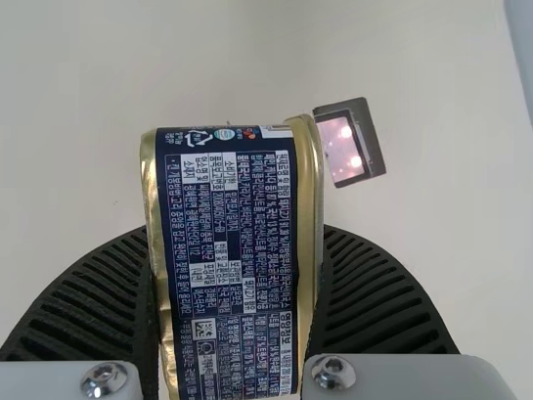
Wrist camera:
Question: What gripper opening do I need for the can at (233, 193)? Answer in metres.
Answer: 0.045 metres

